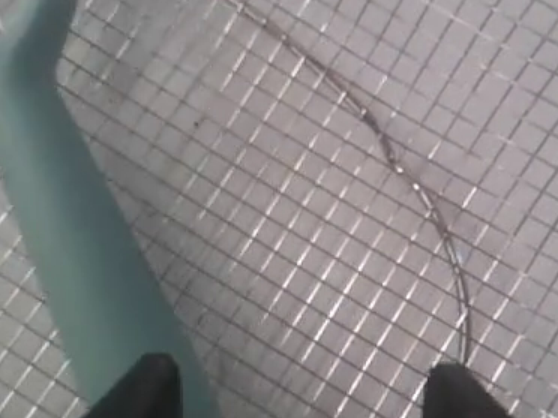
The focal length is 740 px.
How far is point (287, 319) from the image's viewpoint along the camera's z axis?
0.552ft

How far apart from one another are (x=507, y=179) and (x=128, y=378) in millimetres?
100

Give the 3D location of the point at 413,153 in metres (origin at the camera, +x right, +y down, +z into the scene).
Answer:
(0.032, -0.013, 0.174)

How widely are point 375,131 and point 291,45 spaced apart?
0.029m

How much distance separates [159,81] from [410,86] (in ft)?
0.195

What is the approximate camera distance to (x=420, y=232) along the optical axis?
0.562 ft

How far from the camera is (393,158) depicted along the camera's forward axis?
0.174 meters

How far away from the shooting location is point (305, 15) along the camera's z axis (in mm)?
178

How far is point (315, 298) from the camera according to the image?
0.554 ft

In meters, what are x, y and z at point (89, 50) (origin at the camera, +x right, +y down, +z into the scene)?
(-0.045, -0.038, 0.179)

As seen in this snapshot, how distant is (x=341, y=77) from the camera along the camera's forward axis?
0.581 feet

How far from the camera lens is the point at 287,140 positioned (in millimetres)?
175

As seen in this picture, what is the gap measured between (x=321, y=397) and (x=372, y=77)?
0.248 feet

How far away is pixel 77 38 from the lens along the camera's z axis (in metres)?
0.180

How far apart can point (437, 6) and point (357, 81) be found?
25 millimetres

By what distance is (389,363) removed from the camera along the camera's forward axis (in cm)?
16.6

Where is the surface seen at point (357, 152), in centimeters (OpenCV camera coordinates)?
(1.9, -1.4, 17.5)
